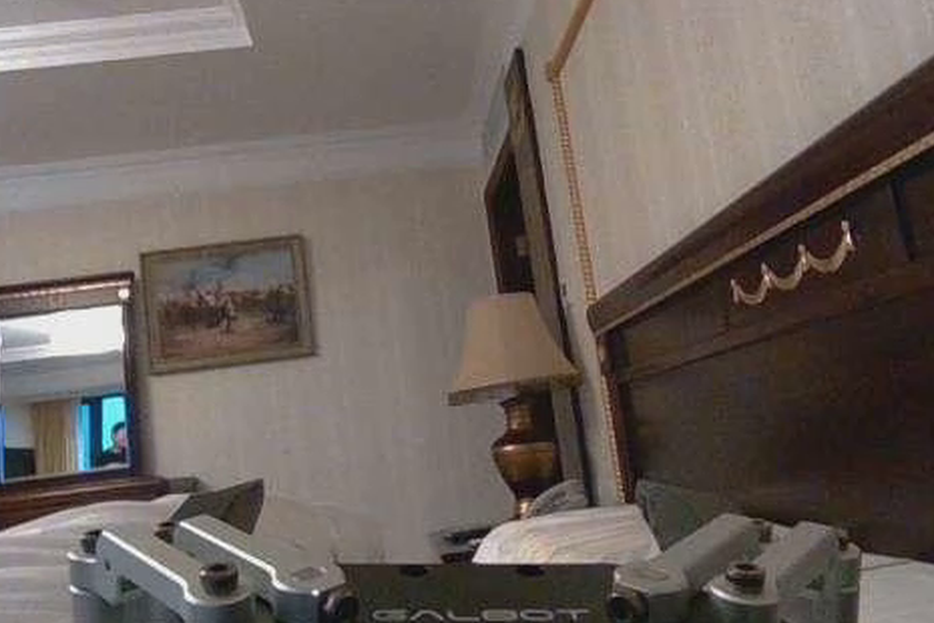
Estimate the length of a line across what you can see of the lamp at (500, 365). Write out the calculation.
True size ~ 55.0 cm
Opposite edges: (468, 310), (557, 460)
Size in the image = sqrt((557 - 468)**2 + (460 - 310)**2) = 174 px
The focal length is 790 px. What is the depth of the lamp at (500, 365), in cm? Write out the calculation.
Distance from the camera = focal length * true size / size in the image = 790 * 55.0 / 174 = 249.7 cm
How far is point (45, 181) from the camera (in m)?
3.848
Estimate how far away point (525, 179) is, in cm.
287.8
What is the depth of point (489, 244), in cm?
388.0
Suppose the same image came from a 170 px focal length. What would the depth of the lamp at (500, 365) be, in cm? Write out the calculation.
Distance from the camera = focal length * true size / size in the image = 170 * 55.0 / 174 = 53.7 cm
